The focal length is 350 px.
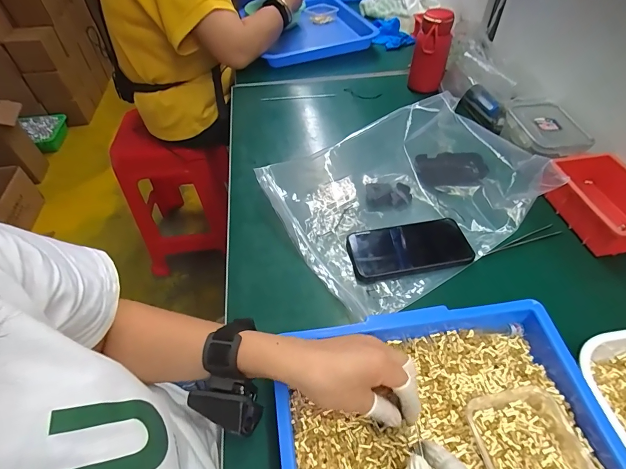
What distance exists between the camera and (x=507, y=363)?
0.369 metres

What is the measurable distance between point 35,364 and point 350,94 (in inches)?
28.48

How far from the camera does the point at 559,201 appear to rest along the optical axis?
49.9cm

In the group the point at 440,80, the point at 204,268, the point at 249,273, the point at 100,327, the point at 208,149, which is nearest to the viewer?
the point at 100,327

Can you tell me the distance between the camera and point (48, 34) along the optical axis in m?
2.070

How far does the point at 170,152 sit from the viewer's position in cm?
108.5

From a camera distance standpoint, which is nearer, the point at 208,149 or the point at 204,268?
the point at 208,149

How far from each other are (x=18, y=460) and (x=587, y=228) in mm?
607

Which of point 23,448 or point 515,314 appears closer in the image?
point 23,448

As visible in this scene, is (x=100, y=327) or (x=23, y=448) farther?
(x=100, y=327)

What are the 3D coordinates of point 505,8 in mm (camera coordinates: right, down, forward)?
(377, -443, 687)

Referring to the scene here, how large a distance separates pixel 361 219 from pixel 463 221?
14.8cm

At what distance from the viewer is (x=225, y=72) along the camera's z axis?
904 mm

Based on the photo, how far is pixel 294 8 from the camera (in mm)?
879

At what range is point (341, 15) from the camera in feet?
3.272

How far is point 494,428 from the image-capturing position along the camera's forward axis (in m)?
0.323

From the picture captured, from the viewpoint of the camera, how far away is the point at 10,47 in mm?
1946

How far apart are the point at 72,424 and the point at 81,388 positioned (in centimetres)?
1.7

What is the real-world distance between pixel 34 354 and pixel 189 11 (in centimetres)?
77.1

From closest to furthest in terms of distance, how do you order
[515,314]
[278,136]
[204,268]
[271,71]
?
[515,314] → [278,136] → [271,71] → [204,268]

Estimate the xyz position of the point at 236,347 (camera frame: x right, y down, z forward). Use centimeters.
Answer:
(-6.8, 10.1, 31.1)

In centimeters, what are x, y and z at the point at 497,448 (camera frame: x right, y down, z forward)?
(16.5, 19.1, 31.3)

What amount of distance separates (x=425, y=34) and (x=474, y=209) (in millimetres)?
386
